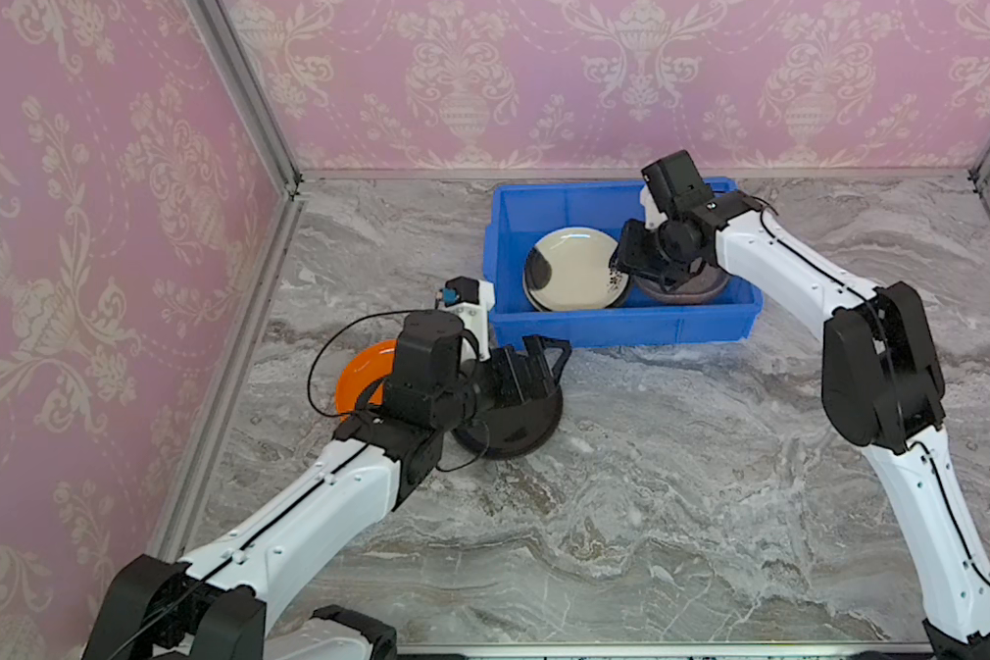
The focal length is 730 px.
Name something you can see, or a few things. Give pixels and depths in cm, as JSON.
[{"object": "black round plate", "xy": [497, 434], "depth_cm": 91.9}]
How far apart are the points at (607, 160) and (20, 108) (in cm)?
79.5
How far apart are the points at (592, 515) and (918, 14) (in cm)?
81.6
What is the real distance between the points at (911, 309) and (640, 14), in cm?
59.5
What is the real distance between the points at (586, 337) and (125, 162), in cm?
61.4
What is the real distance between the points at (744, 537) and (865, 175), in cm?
67.9
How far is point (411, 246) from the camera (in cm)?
114.9
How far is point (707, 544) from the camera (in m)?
0.854
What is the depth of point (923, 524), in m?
0.646
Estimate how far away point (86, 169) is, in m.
0.795
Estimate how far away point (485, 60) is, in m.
1.100
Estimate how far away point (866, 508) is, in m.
0.880
